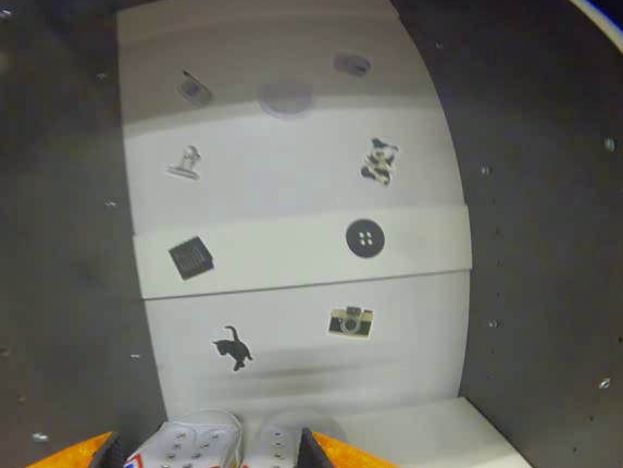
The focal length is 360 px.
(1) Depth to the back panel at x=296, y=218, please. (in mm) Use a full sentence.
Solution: The distance between the lens and the back panel at x=296, y=218 is 334 mm.
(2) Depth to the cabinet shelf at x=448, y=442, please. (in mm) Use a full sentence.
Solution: The distance between the lens and the cabinet shelf at x=448, y=442 is 251 mm.
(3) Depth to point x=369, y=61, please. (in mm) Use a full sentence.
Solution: The distance between the lens and point x=369, y=61 is 362 mm.
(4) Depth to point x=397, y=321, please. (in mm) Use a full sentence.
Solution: The distance between the lens and point x=397, y=321 is 337 mm.
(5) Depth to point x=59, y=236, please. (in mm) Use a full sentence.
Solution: The distance between the lens and point x=59, y=236 is 193 mm.
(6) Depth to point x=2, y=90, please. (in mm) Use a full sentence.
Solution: The distance between the lens and point x=2, y=90 is 142 mm.
